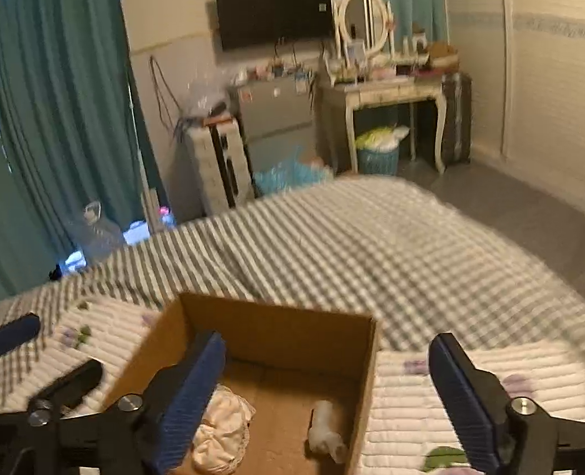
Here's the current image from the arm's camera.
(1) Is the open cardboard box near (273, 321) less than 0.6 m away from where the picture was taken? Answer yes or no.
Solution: Yes
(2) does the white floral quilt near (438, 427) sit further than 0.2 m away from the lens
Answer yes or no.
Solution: Yes
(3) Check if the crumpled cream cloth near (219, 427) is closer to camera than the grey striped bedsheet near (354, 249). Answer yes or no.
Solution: Yes
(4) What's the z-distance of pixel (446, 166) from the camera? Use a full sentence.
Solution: Pixel (446, 166) is at a depth of 2.309 m.
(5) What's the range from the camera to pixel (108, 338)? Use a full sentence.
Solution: Pixel (108, 338) has a depth from the camera of 0.434 m.
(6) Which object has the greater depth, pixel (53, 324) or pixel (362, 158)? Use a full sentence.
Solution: Of pixel (53, 324) and pixel (362, 158), the one with the larger depth is pixel (362, 158).
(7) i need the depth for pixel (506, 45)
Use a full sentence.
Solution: The distance between the lens and pixel (506, 45) is 1.695 m.
